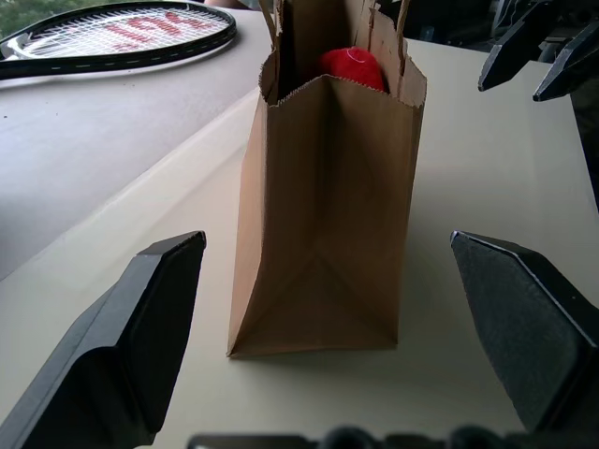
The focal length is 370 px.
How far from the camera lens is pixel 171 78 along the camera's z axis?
1.464ft

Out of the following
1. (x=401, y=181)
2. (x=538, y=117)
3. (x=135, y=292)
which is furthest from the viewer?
(x=538, y=117)

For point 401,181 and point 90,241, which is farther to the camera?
point 90,241

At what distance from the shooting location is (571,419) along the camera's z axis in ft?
0.209

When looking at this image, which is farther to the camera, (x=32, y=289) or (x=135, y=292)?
(x=32, y=289)

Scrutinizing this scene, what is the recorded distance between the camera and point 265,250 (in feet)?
0.473

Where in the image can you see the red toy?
(350, 67)

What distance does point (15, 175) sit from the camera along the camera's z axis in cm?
29.7

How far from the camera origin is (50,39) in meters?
0.468

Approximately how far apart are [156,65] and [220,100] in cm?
12.4

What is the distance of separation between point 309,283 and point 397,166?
71 millimetres

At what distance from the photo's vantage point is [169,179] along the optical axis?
0.302 meters

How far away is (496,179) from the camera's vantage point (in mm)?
320

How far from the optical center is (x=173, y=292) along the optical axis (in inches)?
3.11

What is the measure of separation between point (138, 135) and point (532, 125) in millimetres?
407

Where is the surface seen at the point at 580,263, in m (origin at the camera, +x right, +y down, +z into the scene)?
(0.194, 0.025, 0.251)

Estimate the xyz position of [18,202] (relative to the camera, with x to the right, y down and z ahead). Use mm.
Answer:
(-210, -19, 275)

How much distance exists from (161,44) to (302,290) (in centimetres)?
45.9
